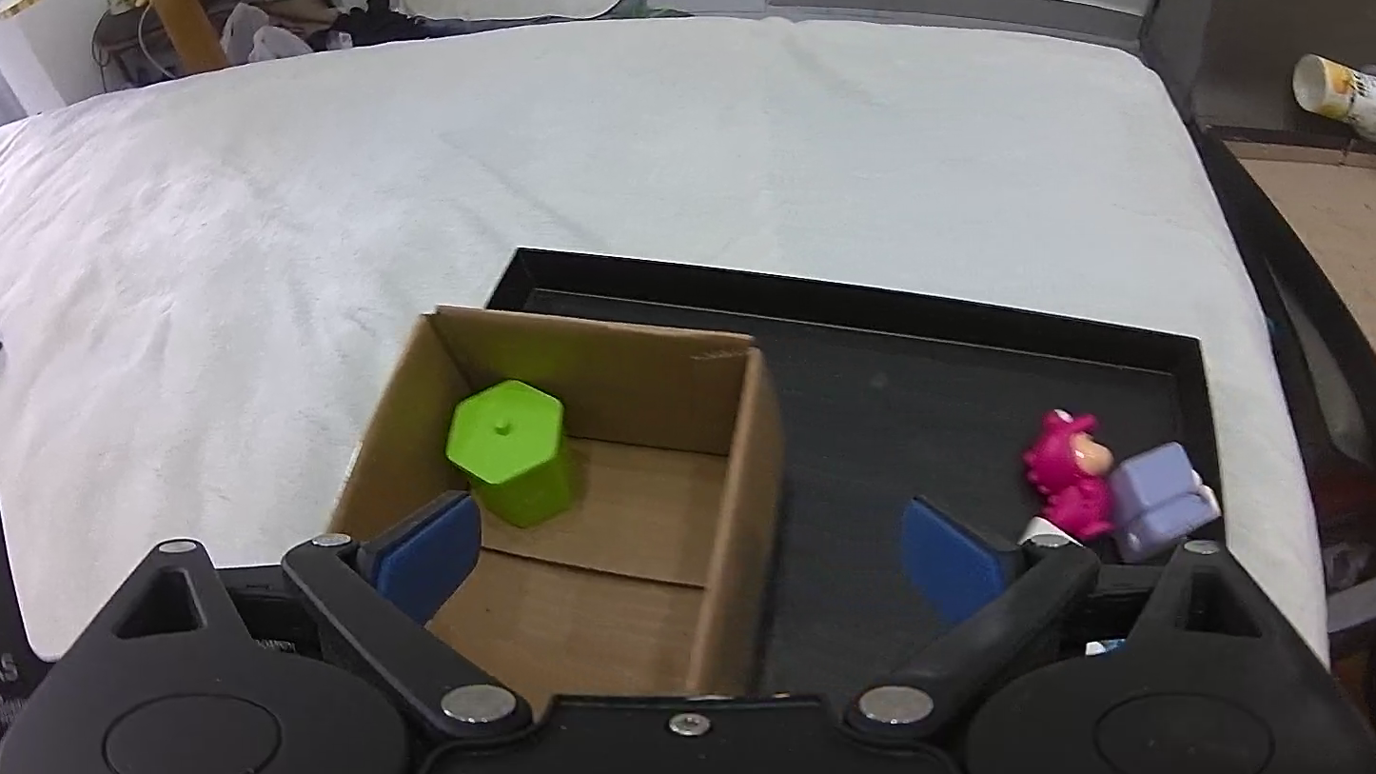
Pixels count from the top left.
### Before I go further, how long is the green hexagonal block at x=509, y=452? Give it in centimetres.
6.6

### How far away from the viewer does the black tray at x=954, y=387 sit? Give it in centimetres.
35.5

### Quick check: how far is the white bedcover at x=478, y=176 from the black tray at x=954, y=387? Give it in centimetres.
35.9

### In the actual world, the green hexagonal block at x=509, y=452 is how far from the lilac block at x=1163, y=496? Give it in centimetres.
29.3

